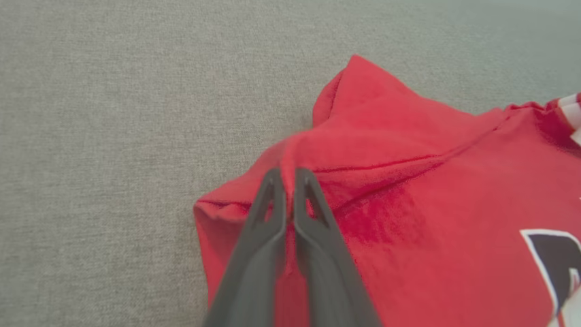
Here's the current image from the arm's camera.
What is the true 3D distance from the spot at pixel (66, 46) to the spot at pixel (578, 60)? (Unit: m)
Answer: approx. 0.510 meters
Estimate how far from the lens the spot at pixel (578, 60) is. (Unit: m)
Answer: approx. 0.373 meters
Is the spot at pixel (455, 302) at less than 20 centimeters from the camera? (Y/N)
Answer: Y
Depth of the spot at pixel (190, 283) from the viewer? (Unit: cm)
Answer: approx. 14.1 centimeters
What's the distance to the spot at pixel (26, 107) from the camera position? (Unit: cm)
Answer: approx. 16.8 centimeters
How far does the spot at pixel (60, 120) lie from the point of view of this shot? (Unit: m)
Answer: approx. 0.167 meters
